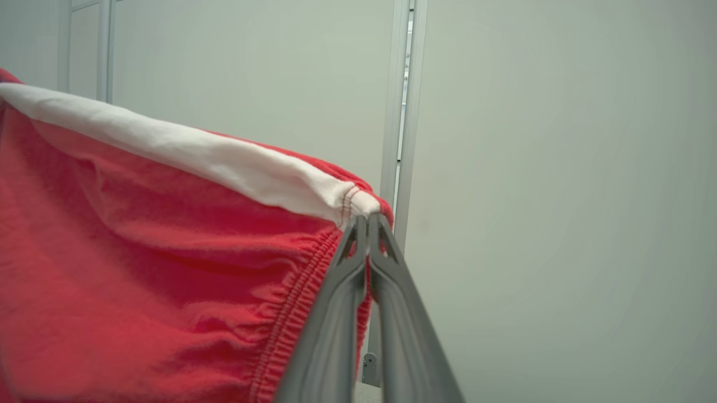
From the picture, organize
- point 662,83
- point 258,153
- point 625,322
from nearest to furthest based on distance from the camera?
point 258,153
point 662,83
point 625,322

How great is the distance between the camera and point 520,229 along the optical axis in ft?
2.032

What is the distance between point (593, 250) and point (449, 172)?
0.346m

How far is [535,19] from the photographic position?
558mm

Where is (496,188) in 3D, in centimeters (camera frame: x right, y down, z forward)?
(31.3, -2.9, 62.4)

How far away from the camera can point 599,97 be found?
0.535 m

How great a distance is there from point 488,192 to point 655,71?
381 millimetres

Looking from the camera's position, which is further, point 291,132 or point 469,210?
point 291,132

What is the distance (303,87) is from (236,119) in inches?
8.86

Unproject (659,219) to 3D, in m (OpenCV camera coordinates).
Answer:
(0.615, 0.037, 0.538)

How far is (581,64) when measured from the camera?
539 millimetres

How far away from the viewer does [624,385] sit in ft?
1.896

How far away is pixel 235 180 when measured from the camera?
0.458 feet

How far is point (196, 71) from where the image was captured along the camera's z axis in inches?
32.25

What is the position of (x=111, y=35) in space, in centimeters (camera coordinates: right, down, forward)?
(-84.5, -57.1, 90.1)

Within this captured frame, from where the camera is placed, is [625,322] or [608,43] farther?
[625,322]

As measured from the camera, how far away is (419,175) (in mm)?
672

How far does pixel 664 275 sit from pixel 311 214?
0.794 m

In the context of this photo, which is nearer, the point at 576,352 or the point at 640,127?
the point at 640,127

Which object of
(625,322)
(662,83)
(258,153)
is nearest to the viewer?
(258,153)

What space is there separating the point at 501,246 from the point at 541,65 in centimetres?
39.9

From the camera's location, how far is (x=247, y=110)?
78.2 centimetres

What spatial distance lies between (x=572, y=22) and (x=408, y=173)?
45.2 centimetres
